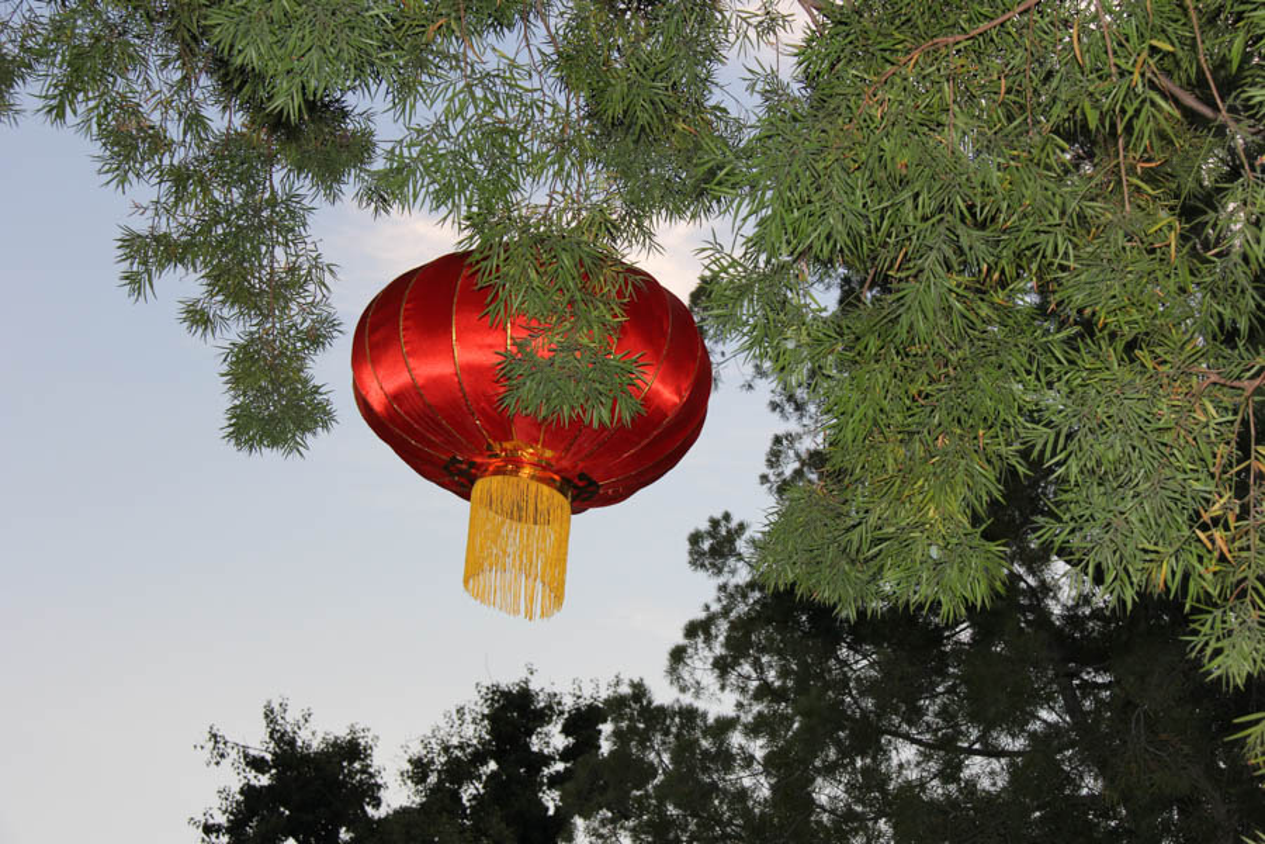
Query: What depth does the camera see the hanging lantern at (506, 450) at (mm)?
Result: 2471 millimeters
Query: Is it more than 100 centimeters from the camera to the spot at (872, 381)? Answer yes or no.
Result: yes
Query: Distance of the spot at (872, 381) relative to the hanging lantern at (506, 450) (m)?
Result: 0.521 meters
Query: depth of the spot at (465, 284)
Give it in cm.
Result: 243.7 centimeters
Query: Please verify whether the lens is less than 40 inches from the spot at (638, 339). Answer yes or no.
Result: no
